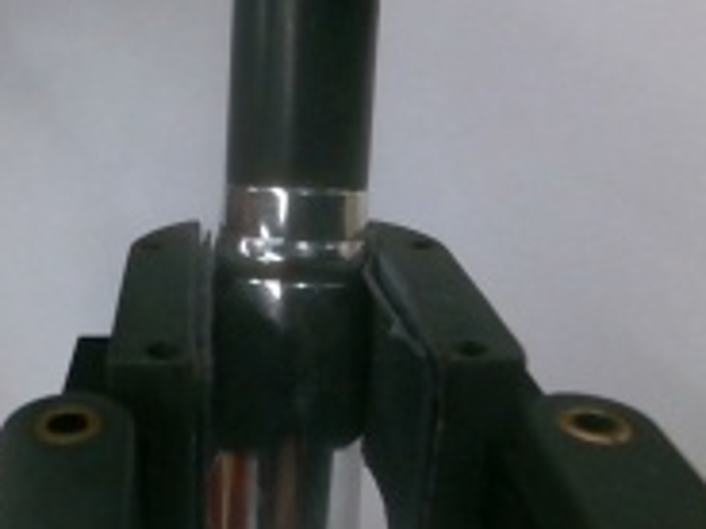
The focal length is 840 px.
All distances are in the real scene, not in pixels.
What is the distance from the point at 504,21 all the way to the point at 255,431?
0.796ft

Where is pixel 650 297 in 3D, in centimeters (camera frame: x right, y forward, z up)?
(7.4, 22.9, -0.8)

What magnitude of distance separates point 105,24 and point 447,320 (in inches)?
10.83

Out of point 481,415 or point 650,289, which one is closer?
point 481,415

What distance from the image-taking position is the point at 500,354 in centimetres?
7.5

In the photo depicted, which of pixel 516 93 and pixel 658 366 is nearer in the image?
pixel 658 366

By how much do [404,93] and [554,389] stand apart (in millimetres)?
113

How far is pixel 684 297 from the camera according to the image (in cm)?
22.9

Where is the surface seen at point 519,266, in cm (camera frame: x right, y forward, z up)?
(4.4, 23.6, 0.0)

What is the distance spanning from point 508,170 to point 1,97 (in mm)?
181

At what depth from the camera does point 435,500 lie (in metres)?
0.077

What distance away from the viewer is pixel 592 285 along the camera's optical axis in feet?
0.761

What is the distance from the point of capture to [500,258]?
238mm

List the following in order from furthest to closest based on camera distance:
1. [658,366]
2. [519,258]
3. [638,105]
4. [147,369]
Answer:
1. [638,105]
2. [519,258]
3. [658,366]
4. [147,369]

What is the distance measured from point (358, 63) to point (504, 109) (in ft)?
0.659

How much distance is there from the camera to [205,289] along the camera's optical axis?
8.3cm

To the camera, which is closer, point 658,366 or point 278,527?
point 278,527

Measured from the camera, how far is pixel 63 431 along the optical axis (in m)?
0.067

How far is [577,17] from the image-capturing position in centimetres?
29.7

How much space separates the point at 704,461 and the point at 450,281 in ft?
0.455

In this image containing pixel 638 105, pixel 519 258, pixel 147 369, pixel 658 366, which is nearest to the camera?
pixel 147 369

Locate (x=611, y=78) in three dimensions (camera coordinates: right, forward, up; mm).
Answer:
(80, 278, 59)

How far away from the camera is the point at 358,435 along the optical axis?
9.0cm
